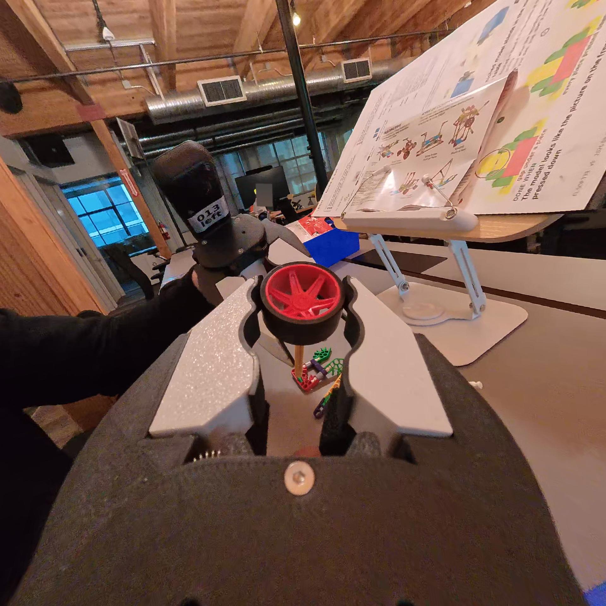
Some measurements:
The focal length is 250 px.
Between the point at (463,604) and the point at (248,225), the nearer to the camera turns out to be the point at (463,604).
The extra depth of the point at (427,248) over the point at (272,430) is 0.385 m.
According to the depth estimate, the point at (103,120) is 3.977 m from the camera.
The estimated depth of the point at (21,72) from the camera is 3.234 m.
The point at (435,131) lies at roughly 0.312 m from the camera.
